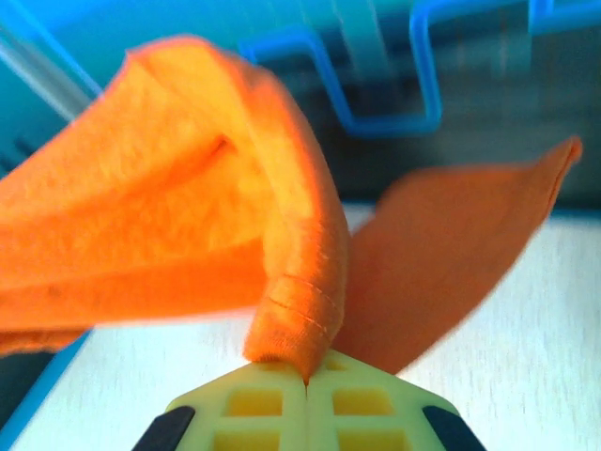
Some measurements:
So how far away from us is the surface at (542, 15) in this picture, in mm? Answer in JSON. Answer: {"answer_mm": 309}
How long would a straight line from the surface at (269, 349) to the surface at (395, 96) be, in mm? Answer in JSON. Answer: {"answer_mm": 414}
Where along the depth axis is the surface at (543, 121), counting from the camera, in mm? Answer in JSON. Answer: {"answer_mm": 383}
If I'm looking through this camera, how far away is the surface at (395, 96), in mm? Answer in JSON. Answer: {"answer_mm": 433}
